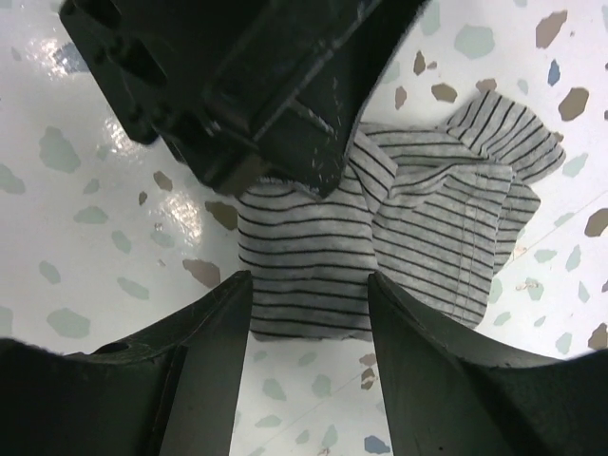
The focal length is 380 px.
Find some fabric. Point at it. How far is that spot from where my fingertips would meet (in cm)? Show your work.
Where the fingertips would meet: at (308, 279), depth ≈ 14.9 cm
Fabric: at (429, 208), depth ≈ 17.7 cm
Ahead = object depth - fingertip depth = 17.7 - 14.9 = 2.8 cm
Right of the fingertips ≈ 5.7 cm
Down from the fingertips ≈ -3.0 cm
Distance = sqrt(ahead^2 + right^2 + down^2) = sqrt(2.8^2 + 5.7^2 + (-3.0)^2) = 7.0 cm
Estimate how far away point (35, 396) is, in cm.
3.9
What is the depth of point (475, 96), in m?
0.186
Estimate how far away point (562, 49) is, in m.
0.187
